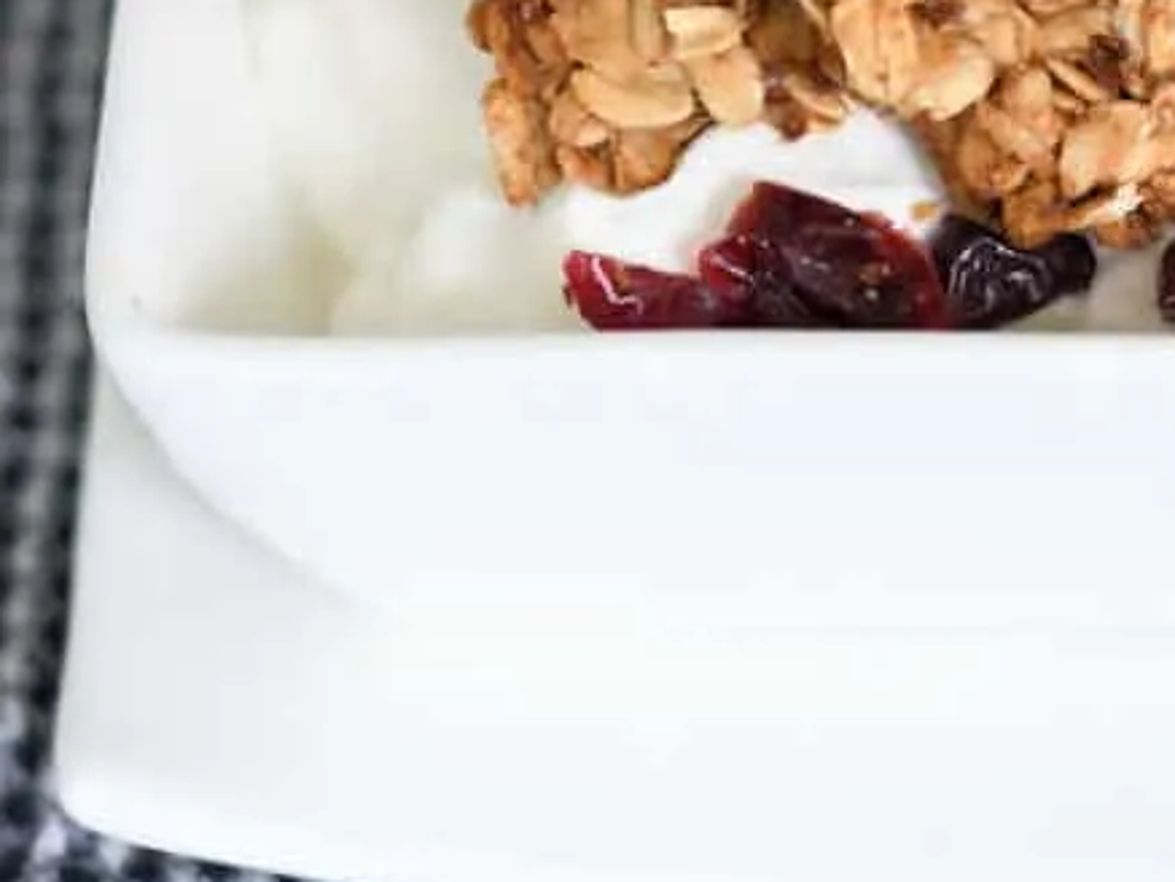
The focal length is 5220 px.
depth at the white serving dish at pixel <851, 732> - 36.7 centimeters
depth at the dried cranberry at pixel <821, 267> - 35.9 centimeters
Distance (the dried cranberry at pixel <821, 267>, the white square bowl at pixel <937, 428>) - 1.7 centimeters
the white square bowl at pixel <937, 428> distance from viewpoint - 34.8 centimeters
